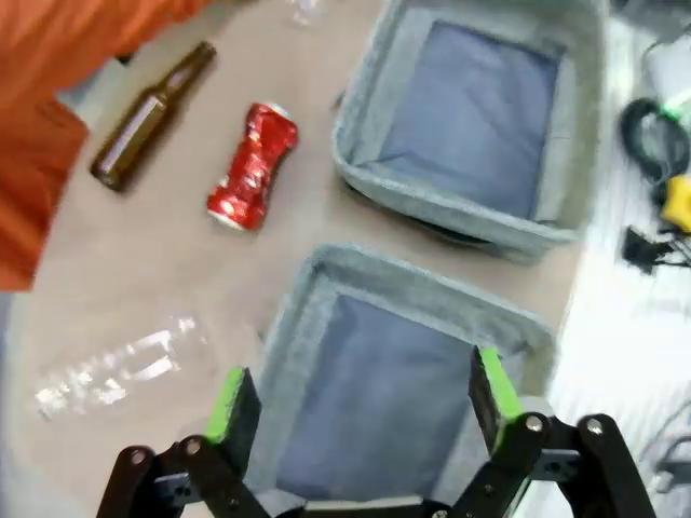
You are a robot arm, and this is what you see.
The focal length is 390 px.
Input: The surface at 317,59 is how far from the camera? Reply in plain English.
Output: Estimated at 16.1 inches.
Input: The surface at 533,441 is how far from the camera? Reply in plain English.
Output: Estimated at 3.3 inches.
Input: The surface at 420,52 is how far from the camera? Reply in plain English.
Output: Estimated at 15.7 inches.
